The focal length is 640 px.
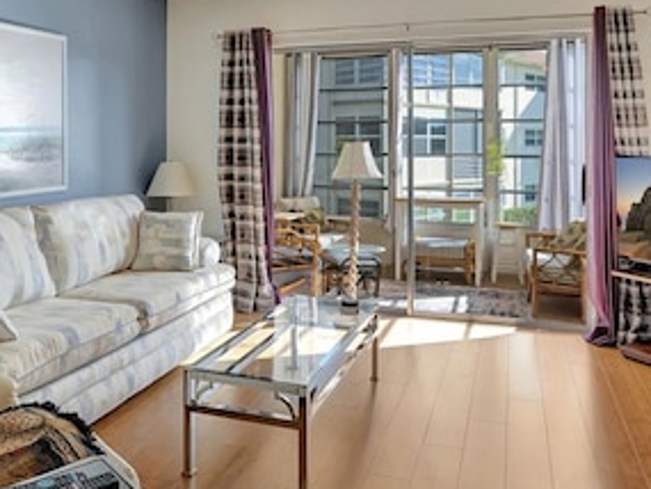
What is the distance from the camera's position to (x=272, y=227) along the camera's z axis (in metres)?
5.06

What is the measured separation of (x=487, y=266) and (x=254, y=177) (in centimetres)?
214

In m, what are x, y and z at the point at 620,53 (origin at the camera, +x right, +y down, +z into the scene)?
(1.92, -1.26, 4.15)

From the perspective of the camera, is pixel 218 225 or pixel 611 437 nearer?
pixel 611 437

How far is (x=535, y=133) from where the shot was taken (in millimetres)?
5169

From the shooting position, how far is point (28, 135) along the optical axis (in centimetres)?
380

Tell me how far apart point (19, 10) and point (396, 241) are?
10.6 feet

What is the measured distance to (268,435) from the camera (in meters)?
3.01

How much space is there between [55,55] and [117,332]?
1927 millimetres

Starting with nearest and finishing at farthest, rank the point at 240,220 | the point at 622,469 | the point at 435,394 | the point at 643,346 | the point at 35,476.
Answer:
the point at 35,476 < the point at 622,469 < the point at 435,394 < the point at 643,346 < the point at 240,220

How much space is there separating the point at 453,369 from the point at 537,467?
114 cm

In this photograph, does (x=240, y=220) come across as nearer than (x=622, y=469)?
No

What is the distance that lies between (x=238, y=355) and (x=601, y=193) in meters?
2.80

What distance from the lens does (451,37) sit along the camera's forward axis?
4506 millimetres

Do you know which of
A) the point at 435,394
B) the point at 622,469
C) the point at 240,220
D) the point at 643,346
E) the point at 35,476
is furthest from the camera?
the point at 240,220

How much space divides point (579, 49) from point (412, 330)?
2499 millimetres

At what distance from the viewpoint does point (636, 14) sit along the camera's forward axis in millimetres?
4130

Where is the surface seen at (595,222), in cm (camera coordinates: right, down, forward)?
(180, -17, 442)

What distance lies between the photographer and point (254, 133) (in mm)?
4905

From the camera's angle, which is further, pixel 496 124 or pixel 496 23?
pixel 496 124

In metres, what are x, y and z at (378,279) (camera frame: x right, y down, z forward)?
(0.41, 0.26, 5.29)

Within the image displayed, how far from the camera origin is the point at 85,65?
4.26 m

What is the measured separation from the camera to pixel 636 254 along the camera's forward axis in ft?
13.1
